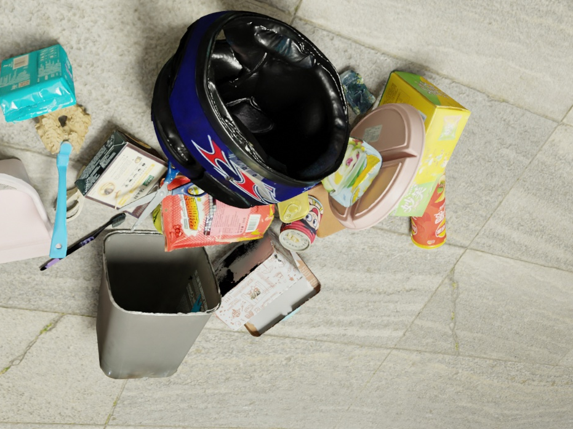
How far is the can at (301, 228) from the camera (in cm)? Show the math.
Edges: (322, 205), (283, 246)
True size across the view ≈ 10.7 cm
Size in the image = √((322 - 283)² + (246 - 205)²) = 57 px
Focal length ≈ 560 px
Depth = focal length · true size / size in the image = 560 · 10.7 / 57 = 105.1 cm
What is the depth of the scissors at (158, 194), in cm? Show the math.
Edges: (130, 230), (204, 191)
True size across the view ≈ 13.4 cm
Size in the image = √((204 - 130)² + (230 - 191)²) = 84 px
Depth = focal length · true size / size in the image = 560 · 13.4 / 84 = 89.3 cm
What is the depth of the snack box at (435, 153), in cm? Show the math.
Edges: (445, 93), (391, 214)
True size across the view ≈ 23.3 cm
Size in the image = √((445 - 391)² + (214 - 93)²) = 133 px
Depth = focal length · true size / size in the image = 560 · 23.3 / 133 = 98.1 cm
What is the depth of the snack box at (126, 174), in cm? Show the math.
Edges: (147, 144), (100, 203)
True size across the view ≈ 12.3 cm
Size in the image = √((147 - 100)² + (203 - 144)²) = 75 px
Depth = focal length · true size / size in the image = 560 · 12.3 / 75 = 91.8 cm
